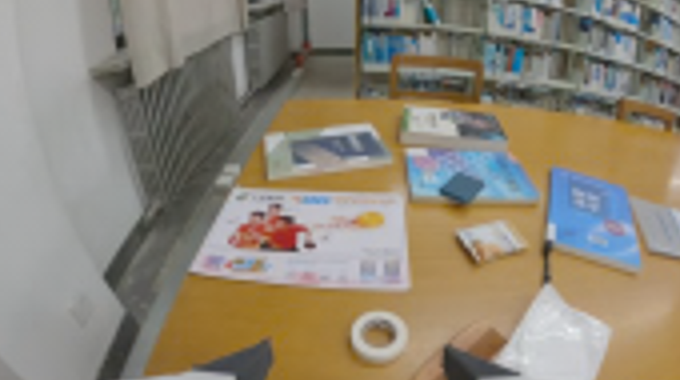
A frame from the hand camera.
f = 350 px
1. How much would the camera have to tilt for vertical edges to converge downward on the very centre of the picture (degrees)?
55
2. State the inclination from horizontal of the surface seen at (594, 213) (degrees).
0
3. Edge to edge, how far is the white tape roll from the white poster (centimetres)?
6
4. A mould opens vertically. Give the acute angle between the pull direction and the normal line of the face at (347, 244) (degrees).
1
